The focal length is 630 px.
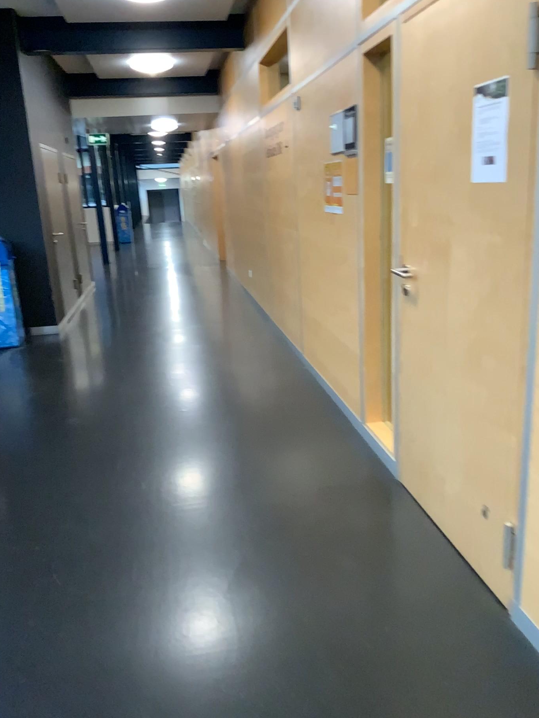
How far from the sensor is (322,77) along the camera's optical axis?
3.65 metres

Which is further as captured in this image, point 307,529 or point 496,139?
point 307,529

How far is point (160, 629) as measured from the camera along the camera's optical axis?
211cm

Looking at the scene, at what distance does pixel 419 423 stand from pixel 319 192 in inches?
74.5

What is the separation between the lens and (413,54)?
2392 millimetres

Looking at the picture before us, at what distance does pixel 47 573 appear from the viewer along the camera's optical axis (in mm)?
2462

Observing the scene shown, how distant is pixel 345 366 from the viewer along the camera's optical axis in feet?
12.4

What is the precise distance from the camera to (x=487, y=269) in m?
2.02

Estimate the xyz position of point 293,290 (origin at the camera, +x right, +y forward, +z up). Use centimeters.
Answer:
(19, 499, 55)

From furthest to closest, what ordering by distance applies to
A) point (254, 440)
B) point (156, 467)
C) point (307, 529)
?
point (254, 440) > point (156, 467) > point (307, 529)

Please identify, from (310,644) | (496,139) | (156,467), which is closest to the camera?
(496,139)

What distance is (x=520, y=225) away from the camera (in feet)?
5.92

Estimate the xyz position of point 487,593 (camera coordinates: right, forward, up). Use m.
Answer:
(0.76, 2.21, -0.82)

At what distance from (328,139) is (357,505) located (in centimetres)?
213

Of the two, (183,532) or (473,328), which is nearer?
(473,328)

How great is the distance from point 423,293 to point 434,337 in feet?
0.67

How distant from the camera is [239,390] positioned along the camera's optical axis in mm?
4466

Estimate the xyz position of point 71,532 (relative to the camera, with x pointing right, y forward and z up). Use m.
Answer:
(-0.87, 2.75, -0.76)

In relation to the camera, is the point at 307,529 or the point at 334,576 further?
the point at 307,529

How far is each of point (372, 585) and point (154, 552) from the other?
89cm

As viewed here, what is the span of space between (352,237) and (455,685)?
2321mm

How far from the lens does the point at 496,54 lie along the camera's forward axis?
1846 mm

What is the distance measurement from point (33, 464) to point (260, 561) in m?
1.61
